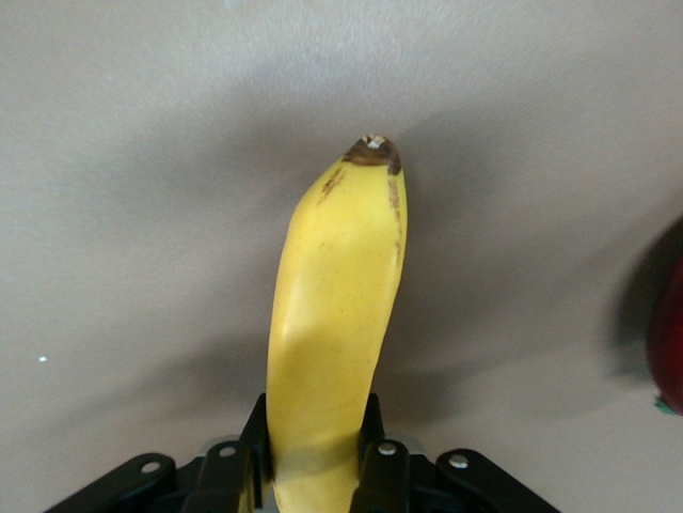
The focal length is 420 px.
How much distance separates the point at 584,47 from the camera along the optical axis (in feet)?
0.407

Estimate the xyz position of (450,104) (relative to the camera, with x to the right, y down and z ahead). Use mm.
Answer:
(33, -49, 129)

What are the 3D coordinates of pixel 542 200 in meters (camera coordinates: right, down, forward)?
(0.068, -0.021, 0.141)

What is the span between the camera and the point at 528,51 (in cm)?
12.4

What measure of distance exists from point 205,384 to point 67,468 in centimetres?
7.8

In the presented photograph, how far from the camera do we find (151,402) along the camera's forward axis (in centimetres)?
16.7

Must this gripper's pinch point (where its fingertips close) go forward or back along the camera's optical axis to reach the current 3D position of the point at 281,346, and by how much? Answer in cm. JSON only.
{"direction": "back", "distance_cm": 4.4}

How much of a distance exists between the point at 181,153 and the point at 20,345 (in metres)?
0.100

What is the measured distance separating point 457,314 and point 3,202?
0.162 meters

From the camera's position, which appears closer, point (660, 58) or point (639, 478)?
point (660, 58)

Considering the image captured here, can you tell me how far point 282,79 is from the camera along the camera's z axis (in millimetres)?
124

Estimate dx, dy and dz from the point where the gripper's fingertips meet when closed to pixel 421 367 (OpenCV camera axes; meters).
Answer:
(0.041, -0.020, 0.001)

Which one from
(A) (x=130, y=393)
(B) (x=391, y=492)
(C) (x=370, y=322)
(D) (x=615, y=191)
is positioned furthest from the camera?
(A) (x=130, y=393)

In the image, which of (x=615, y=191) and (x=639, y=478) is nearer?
(x=615, y=191)

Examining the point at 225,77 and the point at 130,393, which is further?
the point at 130,393

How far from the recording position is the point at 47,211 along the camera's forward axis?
0.137 m

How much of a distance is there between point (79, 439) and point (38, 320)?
0.058 meters

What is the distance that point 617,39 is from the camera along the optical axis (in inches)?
4.86

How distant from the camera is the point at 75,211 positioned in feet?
0.450

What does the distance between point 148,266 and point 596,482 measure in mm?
217

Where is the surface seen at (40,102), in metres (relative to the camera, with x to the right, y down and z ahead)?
(-0.092, -0.048, 0.124)

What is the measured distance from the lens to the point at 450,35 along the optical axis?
12.2 cm

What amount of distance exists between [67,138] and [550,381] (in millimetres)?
197

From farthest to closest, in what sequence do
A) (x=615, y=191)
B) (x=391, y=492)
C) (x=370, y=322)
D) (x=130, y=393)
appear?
1. (x=130, y=393)
2. (x=615, y=191)
3. (x=370, y=322)
4. (x=391, y=492)

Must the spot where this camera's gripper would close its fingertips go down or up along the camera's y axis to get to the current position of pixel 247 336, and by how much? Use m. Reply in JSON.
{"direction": "up", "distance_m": 0.034}

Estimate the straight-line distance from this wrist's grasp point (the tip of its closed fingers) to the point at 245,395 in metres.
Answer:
0.031

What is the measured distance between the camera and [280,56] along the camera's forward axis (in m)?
0.122
